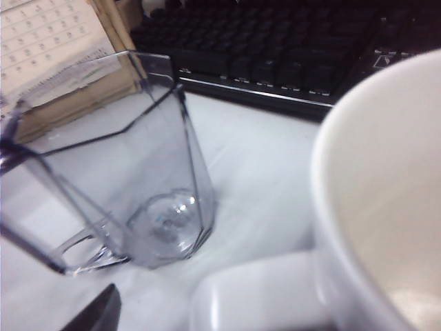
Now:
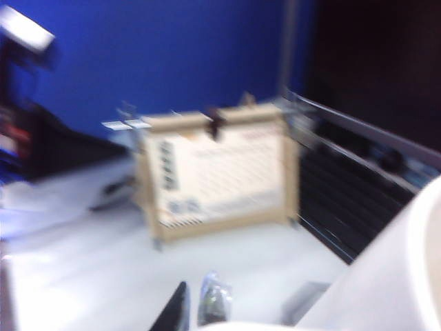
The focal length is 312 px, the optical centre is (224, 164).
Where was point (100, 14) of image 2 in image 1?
out of view
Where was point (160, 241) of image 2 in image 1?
out of view
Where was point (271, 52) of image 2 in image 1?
out of view
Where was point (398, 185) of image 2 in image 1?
out of view
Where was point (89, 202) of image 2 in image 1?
out of view
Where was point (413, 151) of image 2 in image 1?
out of view
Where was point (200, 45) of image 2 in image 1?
out of view
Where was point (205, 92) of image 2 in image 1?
out of view
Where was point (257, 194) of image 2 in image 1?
[77, 57]
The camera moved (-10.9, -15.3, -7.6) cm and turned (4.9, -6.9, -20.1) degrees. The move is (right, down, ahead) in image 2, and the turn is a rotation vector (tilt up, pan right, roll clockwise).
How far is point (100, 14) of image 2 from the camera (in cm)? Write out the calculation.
Match in image 1: out of view, so can't triangulate
Depth ≈ 45.9 cm
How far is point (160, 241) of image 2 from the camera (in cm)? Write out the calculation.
Match in image 1: out of view, so can't triangulate
Depth ≈ 41.5 cm
